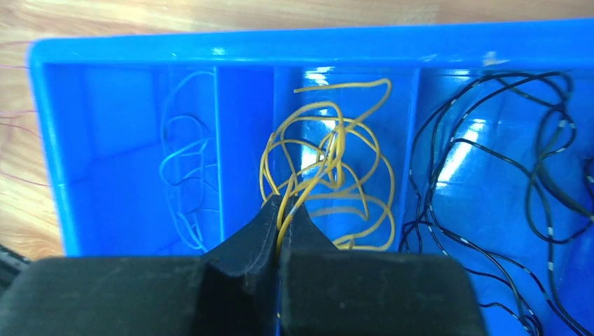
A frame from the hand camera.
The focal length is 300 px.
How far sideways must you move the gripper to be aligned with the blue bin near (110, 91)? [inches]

3.9 in left

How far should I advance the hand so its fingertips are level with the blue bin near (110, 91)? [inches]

~2.4 in

